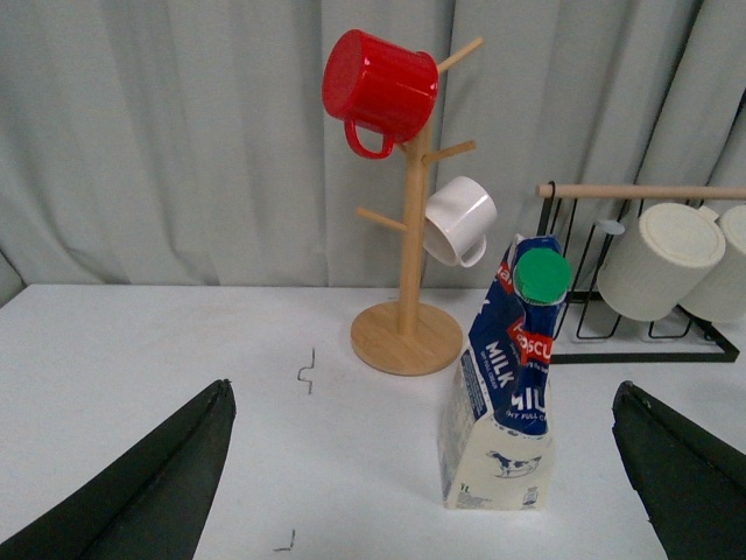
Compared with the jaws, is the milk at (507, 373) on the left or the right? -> Pretty sure it's right.
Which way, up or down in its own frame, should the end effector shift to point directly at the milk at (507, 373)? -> It's down.
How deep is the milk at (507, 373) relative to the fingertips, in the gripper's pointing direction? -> Still 144 millimeters.
